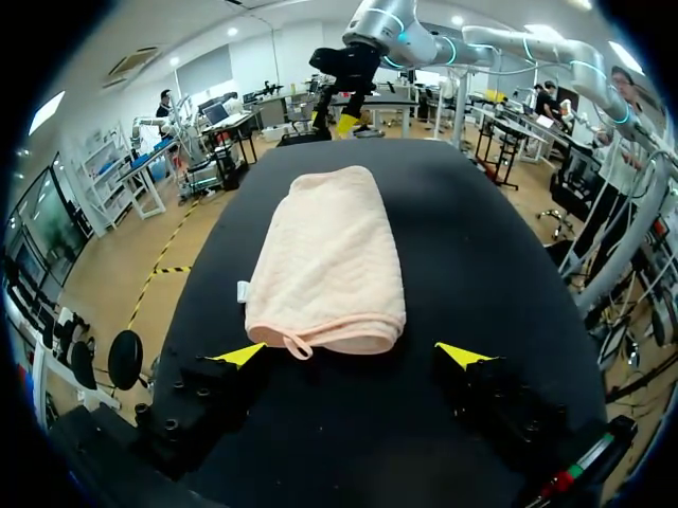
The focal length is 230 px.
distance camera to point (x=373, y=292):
24 centimeters
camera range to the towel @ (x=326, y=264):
27 centimeters
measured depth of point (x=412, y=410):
19 centimeters
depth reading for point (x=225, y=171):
189 centimeters
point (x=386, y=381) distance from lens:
21 centimeters
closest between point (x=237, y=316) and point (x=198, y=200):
point (x=237, y=316)
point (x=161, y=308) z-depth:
108 centimeters
